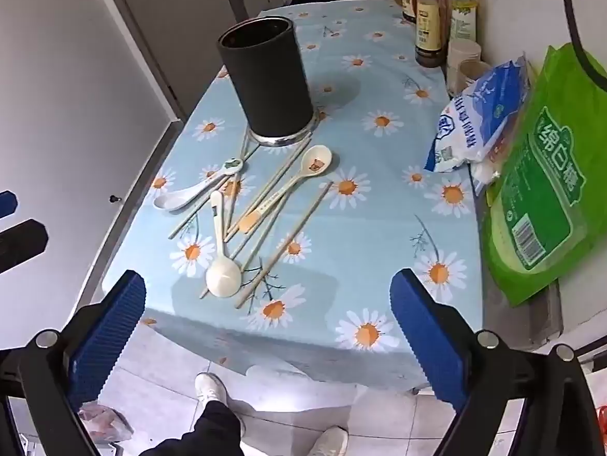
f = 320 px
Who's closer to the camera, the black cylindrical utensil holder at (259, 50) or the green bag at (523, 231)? The green bag
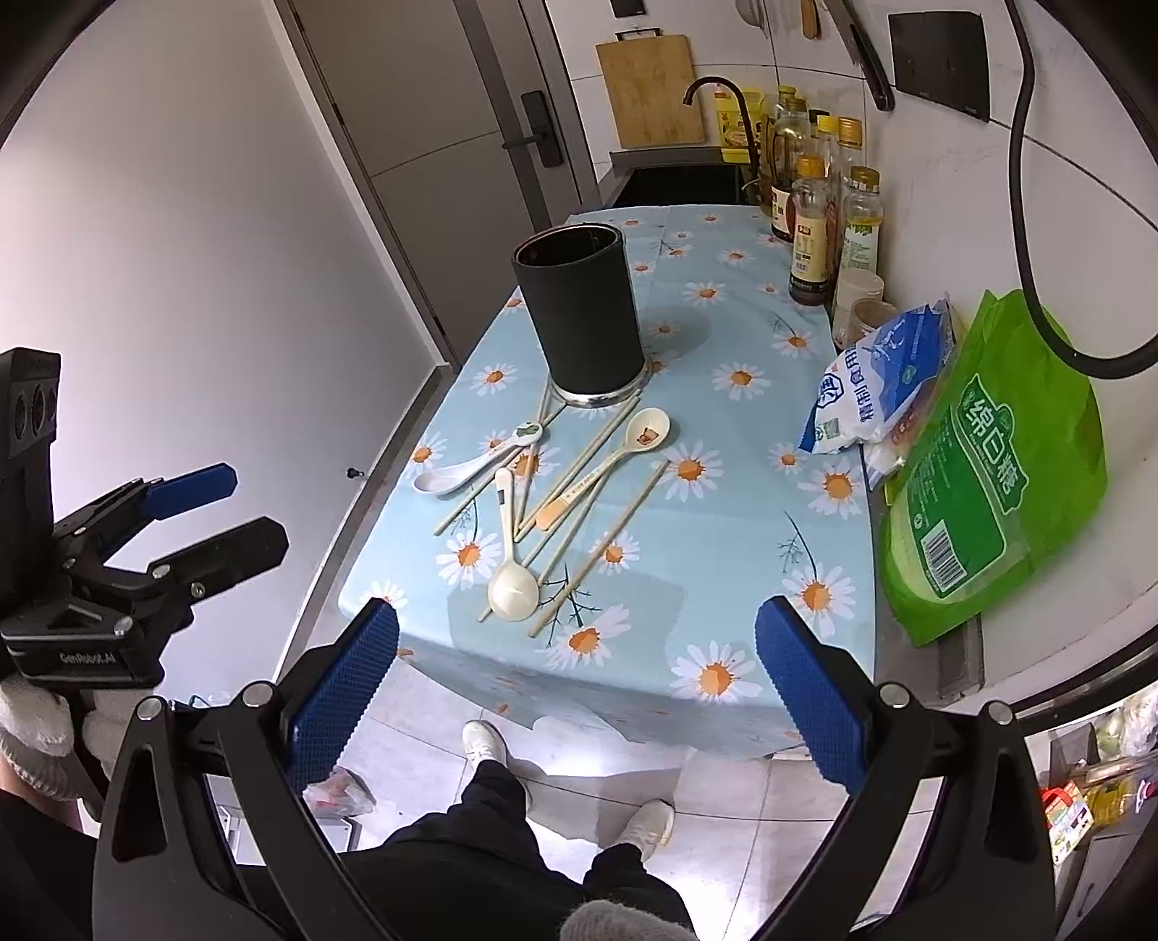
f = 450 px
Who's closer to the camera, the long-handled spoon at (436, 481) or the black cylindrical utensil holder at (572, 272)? The black cylindrical utensil holder
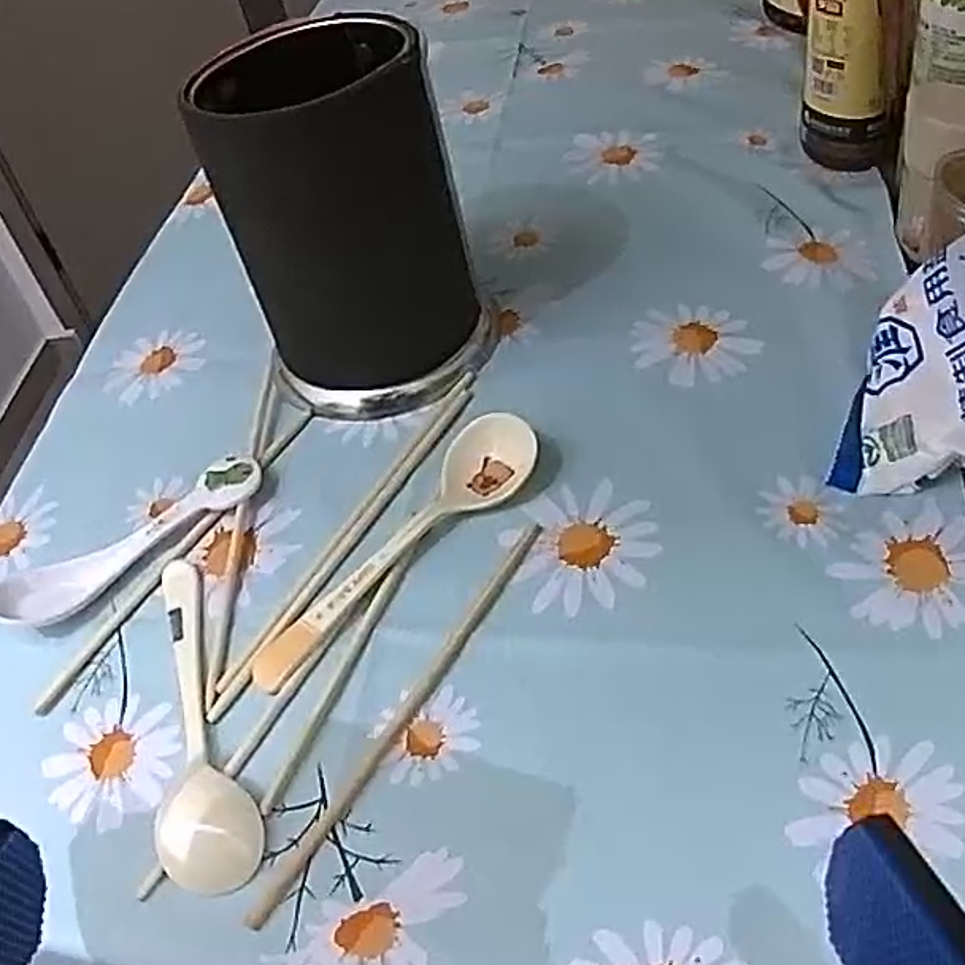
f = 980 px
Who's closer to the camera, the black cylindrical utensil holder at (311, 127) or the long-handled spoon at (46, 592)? The black cylindrical utensil holder
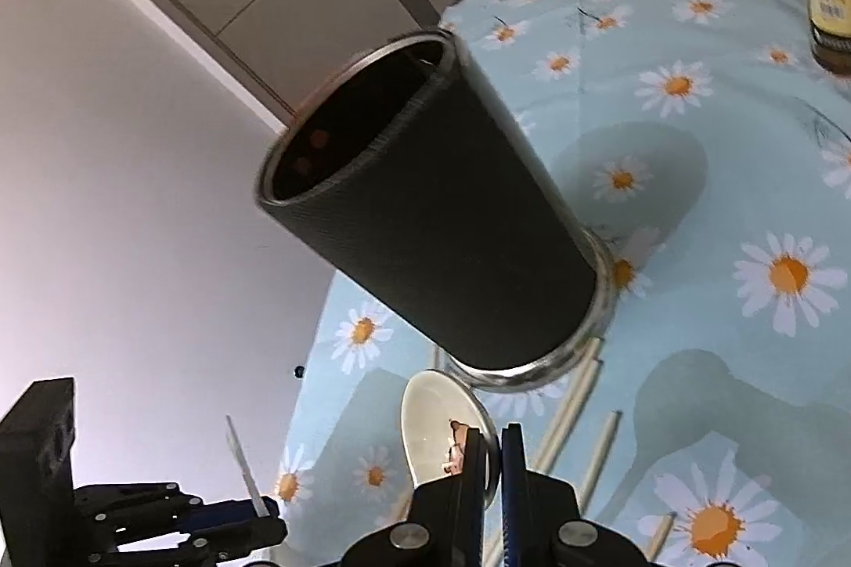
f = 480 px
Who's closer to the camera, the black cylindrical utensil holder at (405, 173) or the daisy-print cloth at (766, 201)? The black cylindrical utensil holder
